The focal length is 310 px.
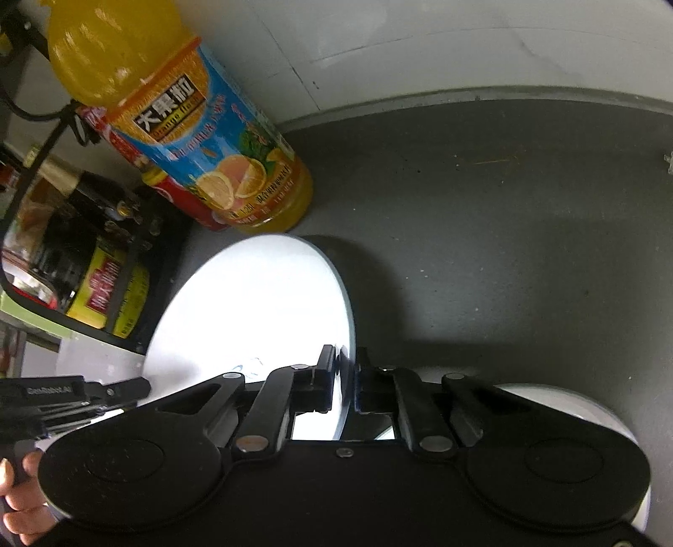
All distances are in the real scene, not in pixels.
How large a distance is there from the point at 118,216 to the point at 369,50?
0.923ft

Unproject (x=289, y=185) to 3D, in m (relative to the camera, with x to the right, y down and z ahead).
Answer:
(-0.043, -0.069, 0.232)

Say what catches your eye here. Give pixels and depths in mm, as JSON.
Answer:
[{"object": "orange juice bottle", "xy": [201, 139], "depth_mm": 163}, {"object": "plate", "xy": [260, 311], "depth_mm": 194}]

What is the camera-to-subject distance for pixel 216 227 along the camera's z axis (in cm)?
29.4

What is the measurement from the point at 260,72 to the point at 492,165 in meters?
0.191

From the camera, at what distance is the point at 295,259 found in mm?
175

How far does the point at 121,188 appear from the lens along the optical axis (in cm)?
26.1

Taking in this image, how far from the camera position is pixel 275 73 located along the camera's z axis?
20.1cm

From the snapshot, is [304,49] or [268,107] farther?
[268,107]

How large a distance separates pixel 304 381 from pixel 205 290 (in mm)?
144

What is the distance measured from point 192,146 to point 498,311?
20.9 cm

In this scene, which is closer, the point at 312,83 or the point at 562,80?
the point at 562,80

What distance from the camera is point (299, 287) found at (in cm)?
17.6

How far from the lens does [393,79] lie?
0.192 metres

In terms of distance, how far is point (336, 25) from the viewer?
15.6 cm

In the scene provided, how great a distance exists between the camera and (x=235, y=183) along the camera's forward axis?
0.200 metres

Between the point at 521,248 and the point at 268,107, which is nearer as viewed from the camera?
the point at 521,248

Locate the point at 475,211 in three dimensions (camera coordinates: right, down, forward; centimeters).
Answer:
(8.9, -4.4, 19.6)
